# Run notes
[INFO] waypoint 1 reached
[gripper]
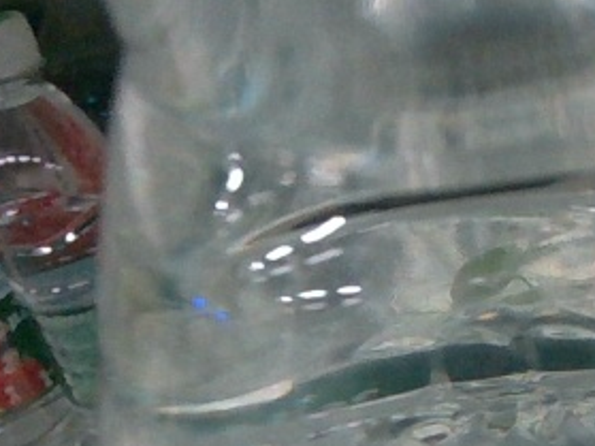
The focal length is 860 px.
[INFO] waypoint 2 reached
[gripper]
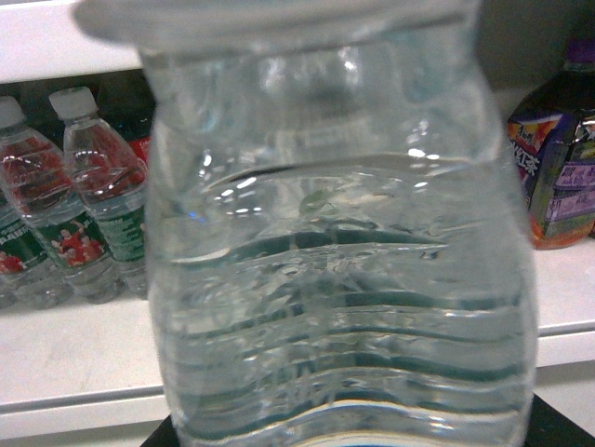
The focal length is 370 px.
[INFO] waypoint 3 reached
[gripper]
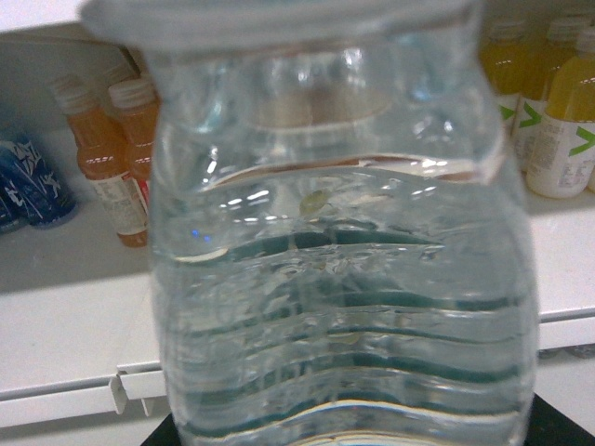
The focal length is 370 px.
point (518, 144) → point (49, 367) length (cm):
59
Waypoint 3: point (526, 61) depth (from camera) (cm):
45
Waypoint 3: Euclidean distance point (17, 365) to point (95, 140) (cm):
24
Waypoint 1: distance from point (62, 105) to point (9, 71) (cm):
2
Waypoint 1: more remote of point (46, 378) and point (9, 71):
point (46, 378)
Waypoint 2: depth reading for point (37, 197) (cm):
34
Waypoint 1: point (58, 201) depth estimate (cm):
36
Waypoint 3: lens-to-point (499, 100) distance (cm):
47
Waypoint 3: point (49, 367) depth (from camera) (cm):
35
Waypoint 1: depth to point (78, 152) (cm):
36
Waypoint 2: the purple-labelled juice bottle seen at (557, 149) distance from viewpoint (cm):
36
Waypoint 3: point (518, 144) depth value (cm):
49
